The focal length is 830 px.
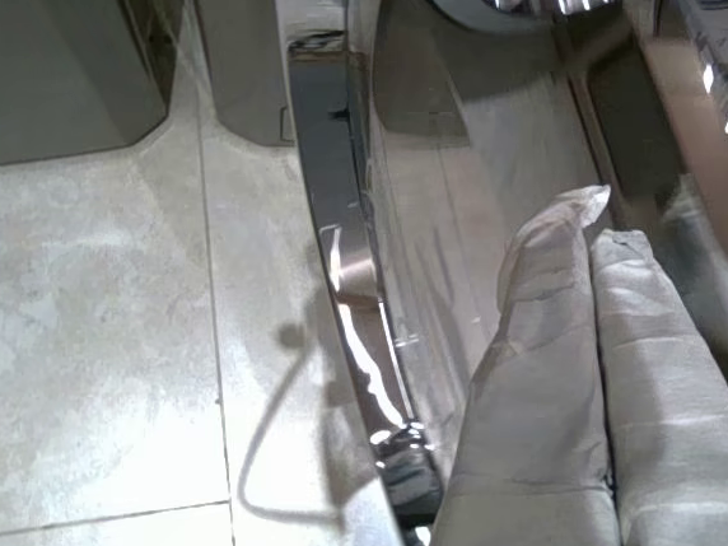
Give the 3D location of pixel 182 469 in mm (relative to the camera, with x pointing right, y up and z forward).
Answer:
(-199, -219, 962)

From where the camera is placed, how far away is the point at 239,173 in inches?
40.27

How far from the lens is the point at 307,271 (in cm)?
100.8

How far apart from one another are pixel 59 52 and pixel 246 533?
0.54 meters

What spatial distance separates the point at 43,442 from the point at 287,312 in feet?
0.95

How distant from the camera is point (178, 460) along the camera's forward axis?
0.96 meters

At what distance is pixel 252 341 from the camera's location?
0.99m

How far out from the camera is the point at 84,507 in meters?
0.95

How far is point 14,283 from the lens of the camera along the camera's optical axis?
3.225 ft

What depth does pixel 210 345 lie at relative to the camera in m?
0.99

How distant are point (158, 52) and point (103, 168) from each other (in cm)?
16.6

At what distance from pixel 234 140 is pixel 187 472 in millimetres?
388

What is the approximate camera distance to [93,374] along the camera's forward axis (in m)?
0.97

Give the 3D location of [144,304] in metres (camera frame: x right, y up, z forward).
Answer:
(-0.244, -0.037, 0.989)

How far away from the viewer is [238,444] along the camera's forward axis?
0.97 metres

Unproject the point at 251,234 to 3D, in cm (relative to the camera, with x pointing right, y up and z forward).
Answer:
(-13.0, 4.4, 101.1)
